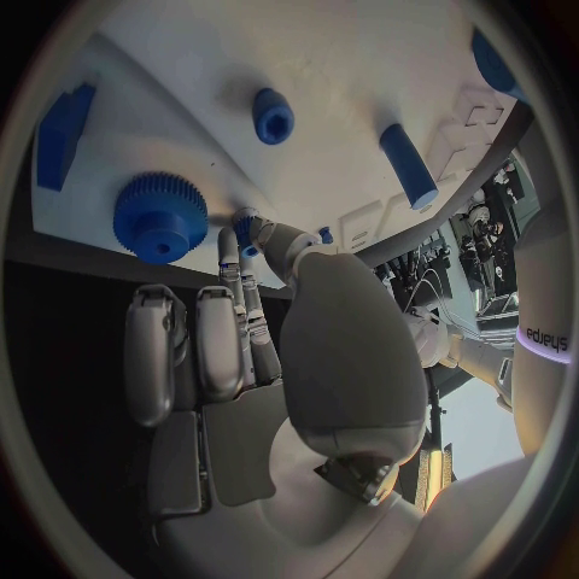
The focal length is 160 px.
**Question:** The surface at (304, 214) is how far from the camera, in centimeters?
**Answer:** Around 14.6 cm.

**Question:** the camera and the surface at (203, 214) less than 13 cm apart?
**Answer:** Yes.

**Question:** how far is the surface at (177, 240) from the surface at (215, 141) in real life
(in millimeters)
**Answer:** Around 50 mm.

